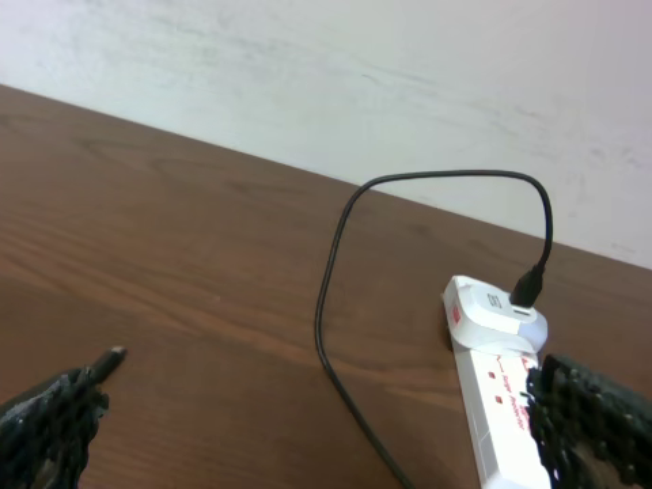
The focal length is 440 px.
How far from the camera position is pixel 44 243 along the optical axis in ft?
1.16

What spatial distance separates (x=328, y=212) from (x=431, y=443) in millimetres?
296

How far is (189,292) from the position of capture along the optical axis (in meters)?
0.35

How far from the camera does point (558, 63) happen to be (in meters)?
0.52

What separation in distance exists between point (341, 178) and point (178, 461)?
445 millimetres

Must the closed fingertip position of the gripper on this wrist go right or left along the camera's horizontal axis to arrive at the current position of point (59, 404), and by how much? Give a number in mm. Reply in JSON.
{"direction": "left", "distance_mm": 46}

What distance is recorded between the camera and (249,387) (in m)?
0.29

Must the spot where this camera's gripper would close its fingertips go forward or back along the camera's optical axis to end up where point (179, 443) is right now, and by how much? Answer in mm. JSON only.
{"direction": "forward", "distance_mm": 151}

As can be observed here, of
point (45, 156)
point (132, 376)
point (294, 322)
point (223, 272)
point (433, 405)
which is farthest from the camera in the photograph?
point (45, 156)

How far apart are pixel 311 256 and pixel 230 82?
27.8cm

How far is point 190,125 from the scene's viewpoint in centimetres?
60.0

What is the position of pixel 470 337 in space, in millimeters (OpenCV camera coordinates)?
(108, 70, 336)

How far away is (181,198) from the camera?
0.47 metres

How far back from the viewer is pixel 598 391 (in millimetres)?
76

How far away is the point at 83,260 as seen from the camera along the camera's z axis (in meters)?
0.35

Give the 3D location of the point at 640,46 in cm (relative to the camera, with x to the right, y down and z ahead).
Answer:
(35.1, -22.1, 50.7)

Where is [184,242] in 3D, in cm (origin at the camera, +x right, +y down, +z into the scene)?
(-13.2, -0.2, 40.4)

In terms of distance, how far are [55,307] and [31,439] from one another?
26.9 centimetres

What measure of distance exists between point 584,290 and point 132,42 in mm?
636

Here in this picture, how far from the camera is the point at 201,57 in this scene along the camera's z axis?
0.56 m

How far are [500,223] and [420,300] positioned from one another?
0.884 feet

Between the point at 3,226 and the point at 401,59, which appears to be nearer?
the point at 3,226

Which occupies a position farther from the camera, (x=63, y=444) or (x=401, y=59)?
(x=401, y=59)

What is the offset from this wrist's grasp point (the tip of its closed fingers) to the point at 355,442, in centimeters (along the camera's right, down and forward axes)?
(2.3, 8.9, 18.2)

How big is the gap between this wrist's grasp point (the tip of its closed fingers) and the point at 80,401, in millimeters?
47

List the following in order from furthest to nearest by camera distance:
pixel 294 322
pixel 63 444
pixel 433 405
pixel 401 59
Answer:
pixel 401 59 > pixel 294 322 > pixel 433 405 > pixel 63 444

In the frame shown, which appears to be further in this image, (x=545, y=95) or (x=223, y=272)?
(x=545, y=95)
